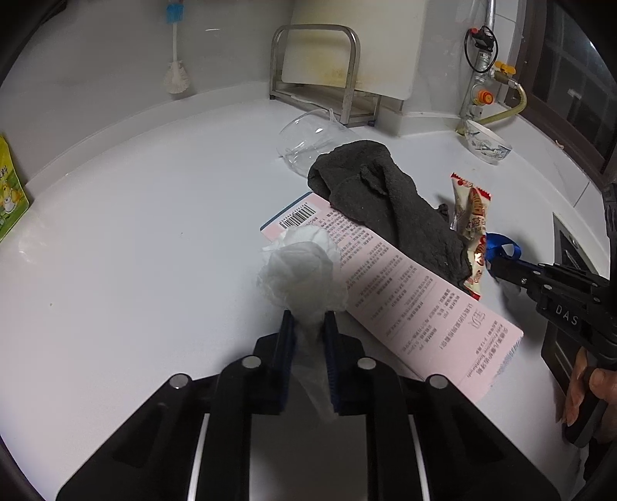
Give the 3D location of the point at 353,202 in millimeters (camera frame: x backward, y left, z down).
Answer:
(-158, -31, -39)

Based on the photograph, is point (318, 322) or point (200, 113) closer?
point (318, 322)

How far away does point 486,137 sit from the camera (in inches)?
12.26

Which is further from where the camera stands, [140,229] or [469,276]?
[140,229]

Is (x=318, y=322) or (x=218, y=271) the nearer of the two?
(x=318, y=322)

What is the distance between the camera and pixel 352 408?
0.066 m

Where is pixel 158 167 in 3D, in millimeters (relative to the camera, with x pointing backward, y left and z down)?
(-227, 181, -110)

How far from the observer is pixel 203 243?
6.42 inches

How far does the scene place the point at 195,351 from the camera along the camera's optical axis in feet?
0.378

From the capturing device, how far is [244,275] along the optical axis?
150 millimetres

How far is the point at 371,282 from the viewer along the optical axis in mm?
140

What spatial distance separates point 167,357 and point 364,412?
0.357 feet

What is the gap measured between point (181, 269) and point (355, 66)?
321 millimetres

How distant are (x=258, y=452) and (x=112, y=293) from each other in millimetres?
144

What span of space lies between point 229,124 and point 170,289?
0.949 feet

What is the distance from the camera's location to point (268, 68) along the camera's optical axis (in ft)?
1.188

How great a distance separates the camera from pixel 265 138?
0.279 metres

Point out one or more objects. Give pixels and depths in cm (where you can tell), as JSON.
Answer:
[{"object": "crumpled white tissue", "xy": [300, 266], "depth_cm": 11.6}, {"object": "metal rack", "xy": [314, 73], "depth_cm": 30.4}, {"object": "long pink printed slip", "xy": [404, 285], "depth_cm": 13.5}, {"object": "clear plastic cup", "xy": [308, 142]}, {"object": "dark grey cloth", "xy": [385, 204], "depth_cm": 16.6}]
